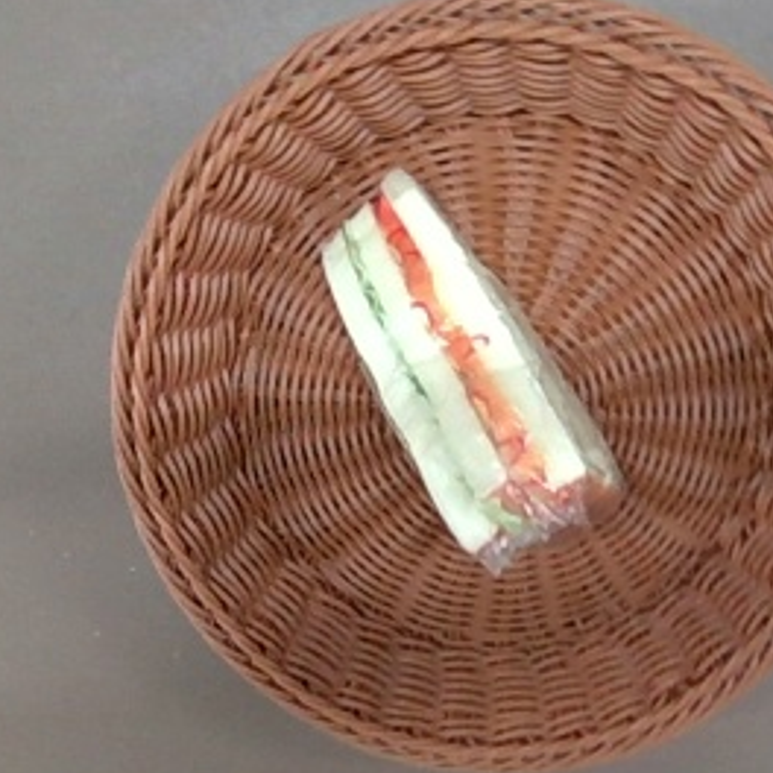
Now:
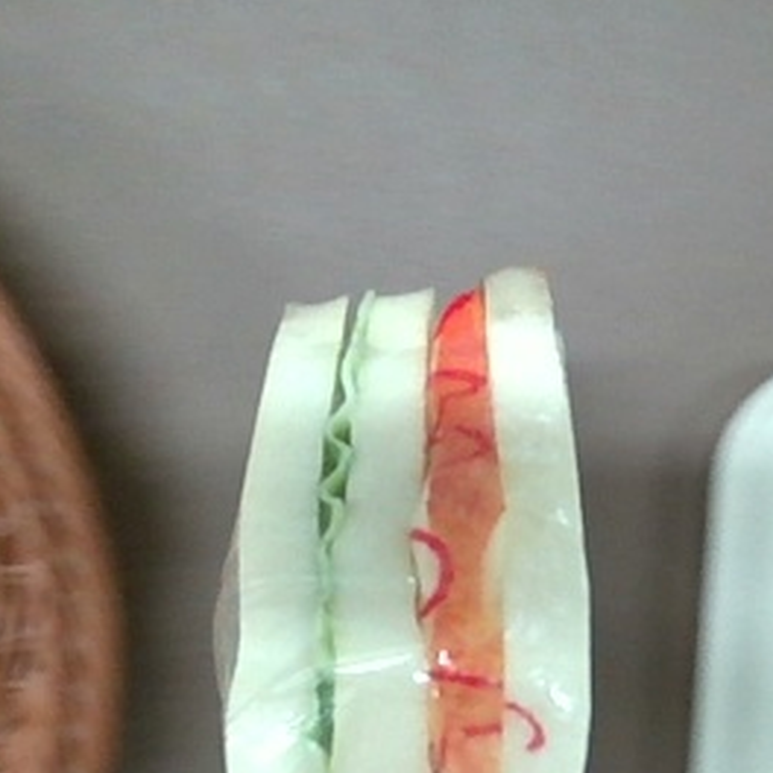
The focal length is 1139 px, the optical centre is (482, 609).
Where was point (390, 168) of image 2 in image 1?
out of view
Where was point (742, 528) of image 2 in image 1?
out of view
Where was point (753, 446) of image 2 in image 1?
out of view
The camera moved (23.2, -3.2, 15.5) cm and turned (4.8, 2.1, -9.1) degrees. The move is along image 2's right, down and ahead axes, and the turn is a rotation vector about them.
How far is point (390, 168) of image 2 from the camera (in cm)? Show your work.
Match in image 1: out of view, so can't triangulate
Estimated depth ~ 29.3 cm
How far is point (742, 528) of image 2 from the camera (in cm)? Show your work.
Match in image 1: out of view, so can't triangulate
Estimated depth ~ 31.3 cm
